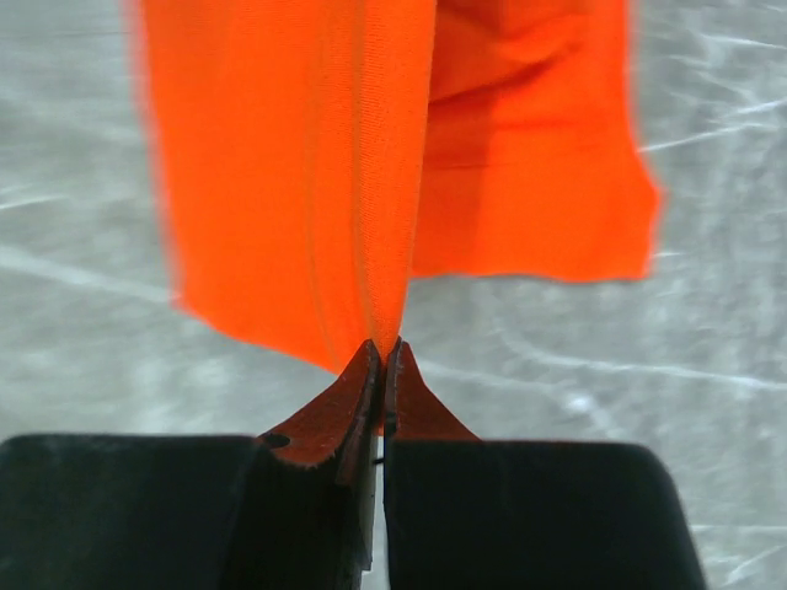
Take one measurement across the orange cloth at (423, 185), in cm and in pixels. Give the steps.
Actual size ≈ 27.0 cm
Opposite edges: (161, 185), (651, 185)
Size in pixels = 651 - 161 = 490 px
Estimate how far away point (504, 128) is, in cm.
25.8
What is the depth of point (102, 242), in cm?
25.2
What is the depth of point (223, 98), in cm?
23.3
